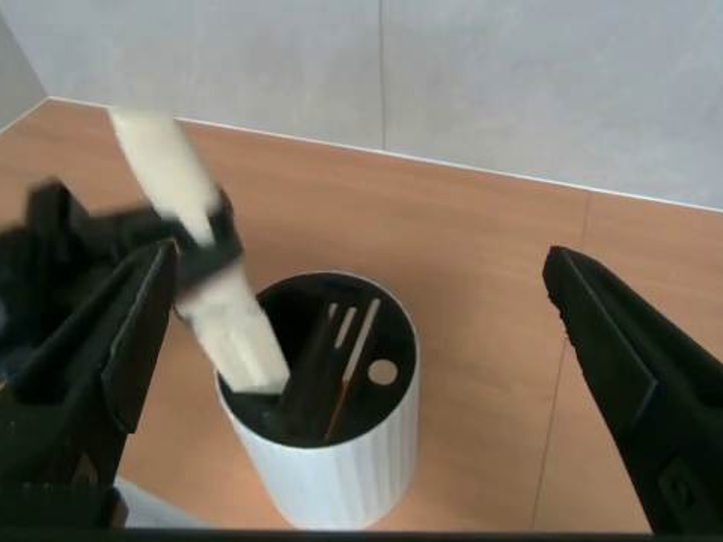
Straight-line distance, the surface at (179, 110) to the surface at (643, 273): 84.8 cm.
The camera sees the surface at (179, 110) at a depth of 95.1 cm.
In the real scene, the surface at (241, 357) and the surface at (377, 167) are separated by 58.7 cm, point to point.
Of the pair the surface at (377, 167) and the surface at (241, 357), the one farther out is the surface at (377, 167).
The surface at (5, 271) lies at roughly 23.4 cm from the camera.
The surface at (674, 219) sits 71.7 cm from the camera.
From the viewpoint of this photo, the surface at (208, 488) is 49.4 cm away.
